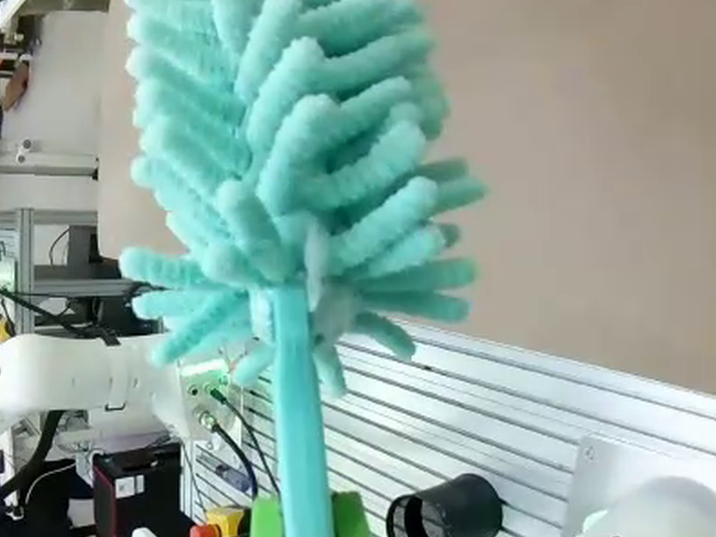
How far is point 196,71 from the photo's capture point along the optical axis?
0.14 meters

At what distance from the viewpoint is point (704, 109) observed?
0.37 metres

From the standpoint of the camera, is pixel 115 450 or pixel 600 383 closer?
pixel 600 383

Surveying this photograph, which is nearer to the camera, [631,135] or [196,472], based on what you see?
[631,135]

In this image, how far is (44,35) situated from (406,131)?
202.21 inches

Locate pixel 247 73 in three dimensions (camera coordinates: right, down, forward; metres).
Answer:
(-0.022, -0.041, 0.132)

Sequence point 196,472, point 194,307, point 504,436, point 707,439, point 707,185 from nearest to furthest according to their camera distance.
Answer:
1. point 194,307
2. point 707,185
3. point 707,439
4. point 504,436
5. point 196,472

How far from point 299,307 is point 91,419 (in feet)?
8.20

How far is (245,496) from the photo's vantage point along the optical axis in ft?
3.32

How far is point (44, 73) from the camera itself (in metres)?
4.26

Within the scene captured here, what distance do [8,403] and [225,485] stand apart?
41.3 cm

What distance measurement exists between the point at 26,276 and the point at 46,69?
2.79m

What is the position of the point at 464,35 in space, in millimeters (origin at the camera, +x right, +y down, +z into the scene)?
(91, -195, 518)

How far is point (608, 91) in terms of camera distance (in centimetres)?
42.6

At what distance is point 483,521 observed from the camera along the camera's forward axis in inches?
25.22

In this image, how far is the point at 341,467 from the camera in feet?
2.77

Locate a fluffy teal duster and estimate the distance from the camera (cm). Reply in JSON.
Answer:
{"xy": [280, 109], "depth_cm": 12.9}

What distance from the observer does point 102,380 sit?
905mm
